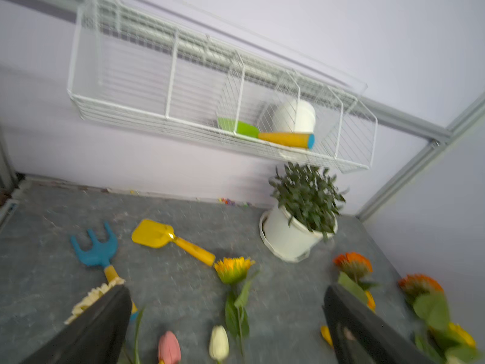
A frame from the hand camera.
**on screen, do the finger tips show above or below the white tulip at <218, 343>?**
The finger tips appear above the white tulip at <218, 343> in the image.

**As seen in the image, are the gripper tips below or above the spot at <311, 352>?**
The gripper tips appear above the spot at <311, 352> in the image.

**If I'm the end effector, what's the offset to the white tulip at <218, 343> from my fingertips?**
9mm left, 315mm down and 137mm forward from the fingertips.

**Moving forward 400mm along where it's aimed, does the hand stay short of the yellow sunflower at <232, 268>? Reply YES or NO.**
NO

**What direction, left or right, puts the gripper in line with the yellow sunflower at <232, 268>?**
Right, that's it.

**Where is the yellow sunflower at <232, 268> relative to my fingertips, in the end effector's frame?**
The hand-frame displacement from the fingertips to the yellow sunflower at <232, 268> is 19mm right, 272mm down and 250mm forward.

